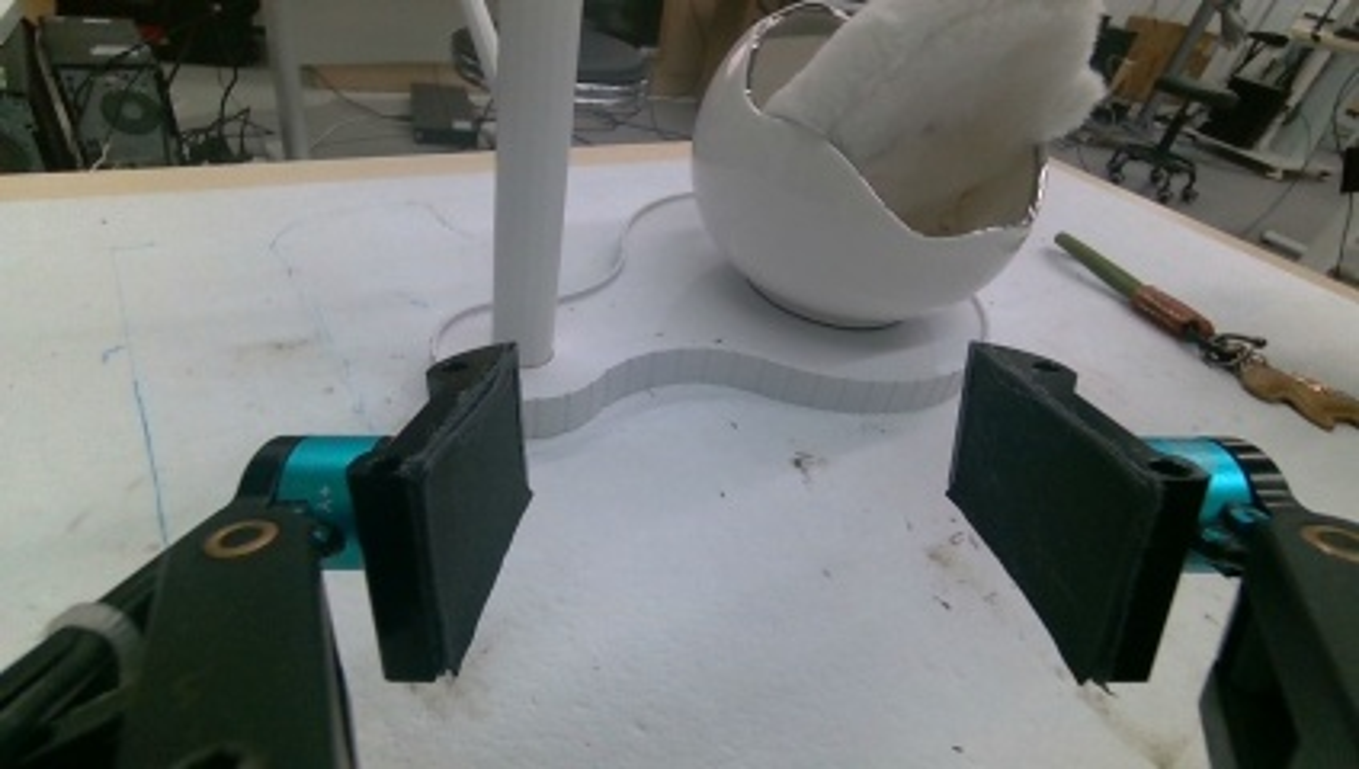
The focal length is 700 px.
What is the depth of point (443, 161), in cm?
37.8
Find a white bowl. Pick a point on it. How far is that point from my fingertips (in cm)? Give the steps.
Where the fingertips would meet: at (739, 430), depth ~ 11.4 cm
White bowl: at (828, 251), depth ~ 24.0 cm
Ahead = object depth - fingertip depth = 24.0 - 11.4 = 12.6 cm
Right of the fingertips ~ 4.2 cm
Down from the fingertips ~ -5.3 cm
Distance = sqrt(ahead**2 + right**2 + down**2) = sqrt(12.6**2 + 4.2**2 + (-5.3)**2) = 14.3 cm
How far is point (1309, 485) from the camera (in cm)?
28.0
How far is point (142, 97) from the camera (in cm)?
121.8
